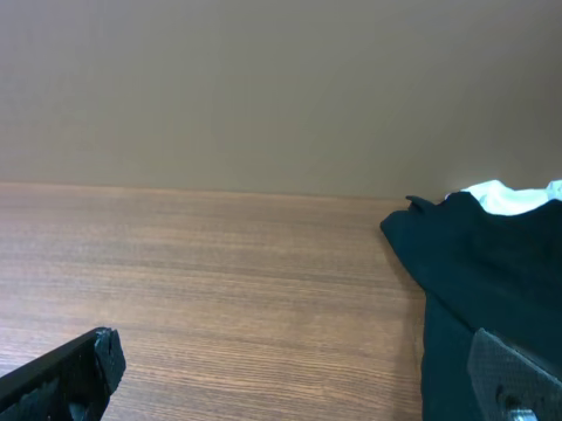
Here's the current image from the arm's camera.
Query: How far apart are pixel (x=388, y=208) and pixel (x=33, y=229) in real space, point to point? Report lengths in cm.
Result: My estimate is 52.3 centimetres.
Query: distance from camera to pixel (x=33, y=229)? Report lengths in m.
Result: Depth: 0.549 metres.
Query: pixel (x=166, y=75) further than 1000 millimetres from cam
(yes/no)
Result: No.
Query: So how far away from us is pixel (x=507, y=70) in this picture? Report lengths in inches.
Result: Pixel (x=507, y=70) sits about 19.9 inches away.
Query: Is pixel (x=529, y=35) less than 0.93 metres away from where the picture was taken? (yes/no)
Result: Yes.
